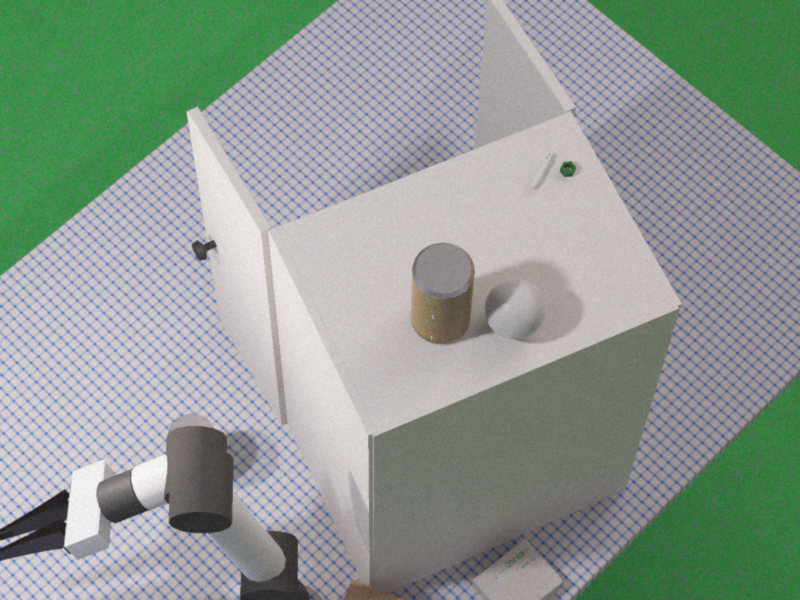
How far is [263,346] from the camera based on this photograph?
8.758ft

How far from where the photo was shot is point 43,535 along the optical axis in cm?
243.2

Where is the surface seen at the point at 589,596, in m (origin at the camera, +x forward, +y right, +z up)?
(3.486, 0.319, -0.498)

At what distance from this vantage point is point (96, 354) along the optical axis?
113.37 inches

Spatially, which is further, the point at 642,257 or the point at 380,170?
the point at 380,170

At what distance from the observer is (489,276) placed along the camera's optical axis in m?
2.31

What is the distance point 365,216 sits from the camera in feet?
7.69

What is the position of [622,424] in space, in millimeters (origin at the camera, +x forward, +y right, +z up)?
(2556, 274, -153)

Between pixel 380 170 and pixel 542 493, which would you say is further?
pixel 380 170

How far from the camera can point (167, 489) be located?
2.37 meters

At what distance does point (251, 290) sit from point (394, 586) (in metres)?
0.45

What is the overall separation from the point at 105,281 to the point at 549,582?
0.76m

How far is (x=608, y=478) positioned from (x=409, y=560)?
0.29 m

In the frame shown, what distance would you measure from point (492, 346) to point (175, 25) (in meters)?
1.88

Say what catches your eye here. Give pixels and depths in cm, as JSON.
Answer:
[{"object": "ball", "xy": [515, 309], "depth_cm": 222.3}, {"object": "plug", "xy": [541, 171], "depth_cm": 236.1}]

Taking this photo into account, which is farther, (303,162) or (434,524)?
(303,162)

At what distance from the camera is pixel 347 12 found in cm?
313.4

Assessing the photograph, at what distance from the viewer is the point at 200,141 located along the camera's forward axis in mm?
2411
